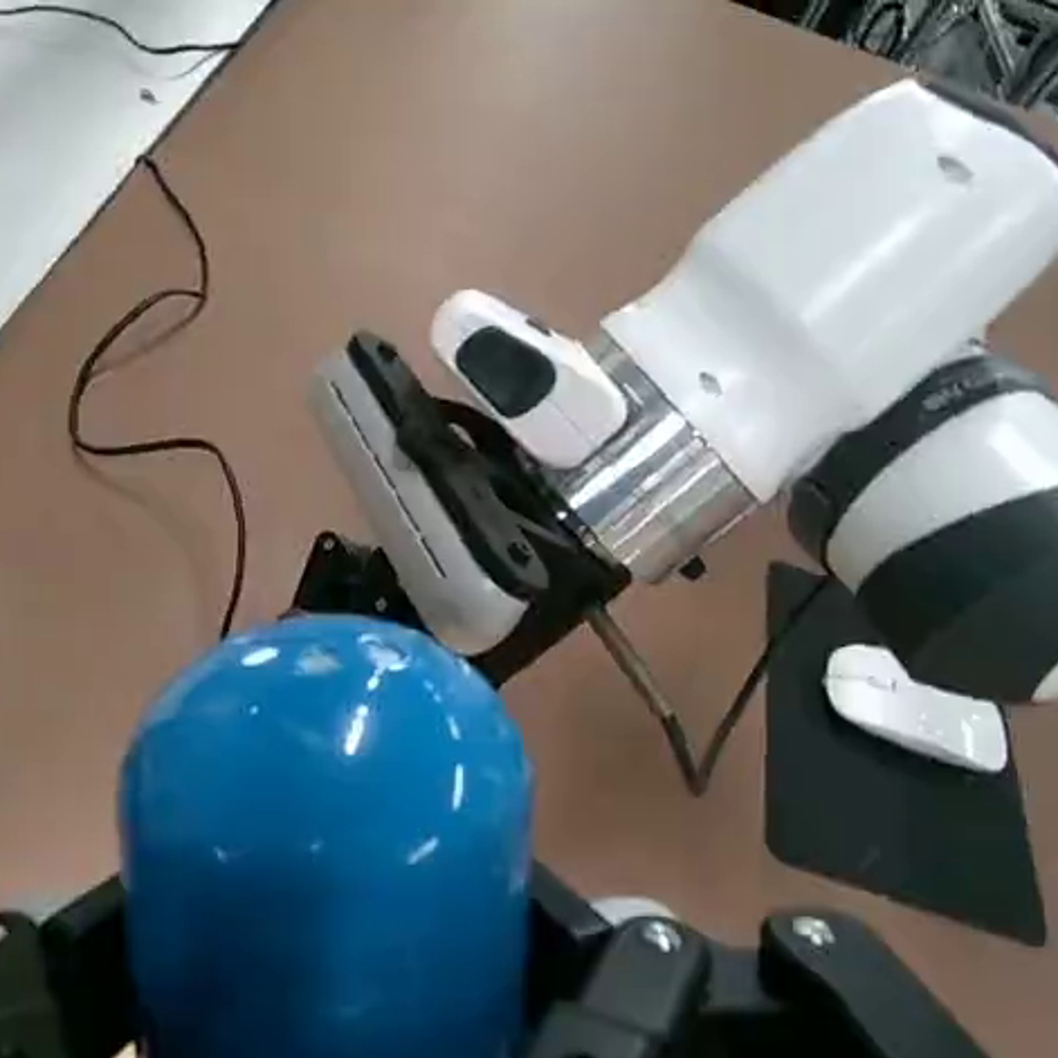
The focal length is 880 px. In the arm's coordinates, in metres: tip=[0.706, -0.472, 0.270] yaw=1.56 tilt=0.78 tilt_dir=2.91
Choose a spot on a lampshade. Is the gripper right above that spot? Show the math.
Lampshade: at (326, 843)
Spot straight below the gripper: (355, 834)
Offset right in the image ≈ -0.011 m
Offset up in the image ≈ -0.019 m
Image right, in the arm's axes = (cos(yaw), sin(yaw)) = (cos(1.56), sin(1.56)) = (0.011, 1.000)
Image up, in the arm's axes = (-sin(yaw), cos(yaw)) = (-1.000, 0.011)
Move = offset right × image right + offset up × image up = -0.011 × (0.011, 1.000) + (-0.019) × (-1.000, 0.011) = (0.019, -0.011) m
Goal = tip + move = (0.706, -0.472) + (0.019, -0.011) = (0.725, -0.483) m
Distance to move = √(0.019² + (-0.011)²) = 0.022 m
Lined up (within 0.02 m)? 0.022 ≥ 0.02, so no
